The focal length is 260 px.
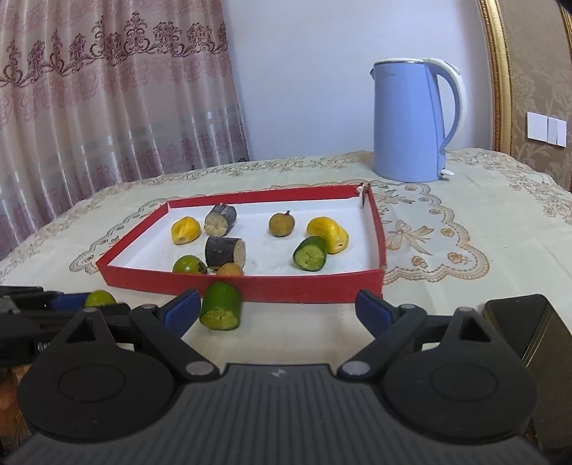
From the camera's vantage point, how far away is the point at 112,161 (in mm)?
920

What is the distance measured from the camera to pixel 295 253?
0.26m

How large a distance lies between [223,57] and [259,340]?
1.48 m

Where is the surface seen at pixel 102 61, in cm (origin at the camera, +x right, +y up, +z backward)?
(-70.4, 66.2, -74.1)

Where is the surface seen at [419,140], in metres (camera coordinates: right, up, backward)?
(0.254, 0.154, -0.414)

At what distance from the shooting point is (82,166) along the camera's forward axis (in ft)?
2.83

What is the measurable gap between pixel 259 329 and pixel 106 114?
1.08 meters

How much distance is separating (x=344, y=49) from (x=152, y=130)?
91.5 centimetres

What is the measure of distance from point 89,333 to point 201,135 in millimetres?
1366

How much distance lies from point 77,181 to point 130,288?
0.90 meters

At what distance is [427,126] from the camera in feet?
1.31

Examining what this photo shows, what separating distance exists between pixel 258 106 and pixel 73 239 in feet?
3.78

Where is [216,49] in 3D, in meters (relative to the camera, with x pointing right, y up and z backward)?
(-0.339, 0.974, -1.202)

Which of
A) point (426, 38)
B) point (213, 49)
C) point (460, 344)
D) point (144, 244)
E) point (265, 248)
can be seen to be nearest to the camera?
point (460, 344)

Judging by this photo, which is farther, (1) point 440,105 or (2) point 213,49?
(2) point 213,49

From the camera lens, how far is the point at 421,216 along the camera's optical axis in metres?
0.32

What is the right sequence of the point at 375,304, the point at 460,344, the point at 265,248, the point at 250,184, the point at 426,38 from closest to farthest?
the point at 460,344
the point at 375,304
the point at 265,248
the point at 250,184
the point at 426,38

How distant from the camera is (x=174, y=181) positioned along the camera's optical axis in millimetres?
683

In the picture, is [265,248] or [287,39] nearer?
[265,248]

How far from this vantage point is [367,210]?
0.33 meters

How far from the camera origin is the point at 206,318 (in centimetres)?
19.5

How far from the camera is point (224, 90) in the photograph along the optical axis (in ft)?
4.33

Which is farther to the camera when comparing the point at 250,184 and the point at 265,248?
the point at 250,184
